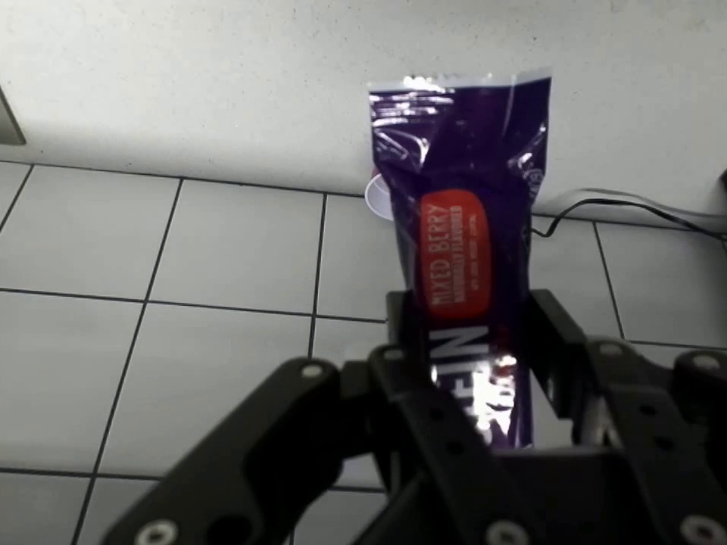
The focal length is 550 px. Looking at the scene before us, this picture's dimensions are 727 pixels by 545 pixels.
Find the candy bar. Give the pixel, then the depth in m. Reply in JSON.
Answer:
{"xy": [462, 257], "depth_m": 0.149}

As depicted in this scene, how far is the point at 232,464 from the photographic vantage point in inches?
3.58

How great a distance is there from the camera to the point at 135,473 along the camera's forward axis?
55.9 cm

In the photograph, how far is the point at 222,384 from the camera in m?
0.620

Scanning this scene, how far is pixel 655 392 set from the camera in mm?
101

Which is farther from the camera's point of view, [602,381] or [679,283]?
[679,283]

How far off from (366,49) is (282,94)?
0.117 metres

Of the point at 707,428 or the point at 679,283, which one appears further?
the point at 679,283

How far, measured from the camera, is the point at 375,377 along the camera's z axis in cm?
12.0

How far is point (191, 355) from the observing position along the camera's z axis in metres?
0.634

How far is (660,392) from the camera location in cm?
10.1

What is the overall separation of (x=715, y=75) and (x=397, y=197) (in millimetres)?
630

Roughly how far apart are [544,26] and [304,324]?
0.424m

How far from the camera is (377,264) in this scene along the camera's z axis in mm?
734

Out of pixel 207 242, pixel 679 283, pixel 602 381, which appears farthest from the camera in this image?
pixel 679 283

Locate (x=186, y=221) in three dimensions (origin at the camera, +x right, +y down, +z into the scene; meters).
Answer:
(-0.236, -0.068, 0.739)

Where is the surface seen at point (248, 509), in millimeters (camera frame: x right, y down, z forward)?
(-17, 35, 82)

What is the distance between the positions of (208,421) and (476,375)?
49.8cm
